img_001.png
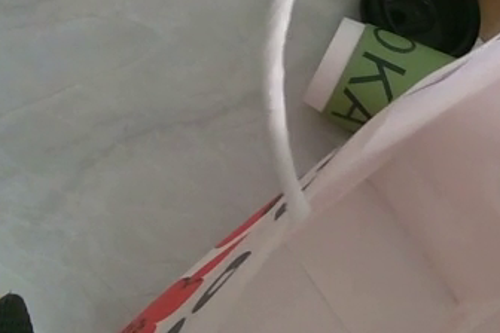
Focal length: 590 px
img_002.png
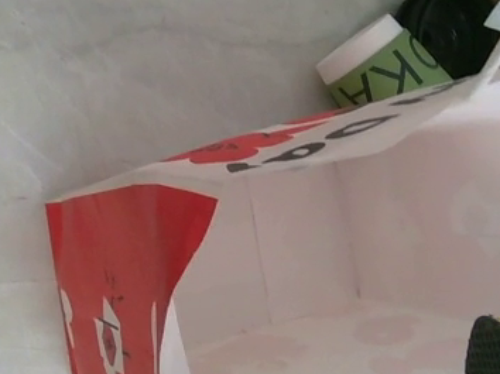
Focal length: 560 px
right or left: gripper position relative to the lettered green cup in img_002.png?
Left.
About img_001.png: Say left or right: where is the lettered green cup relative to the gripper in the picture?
Right.
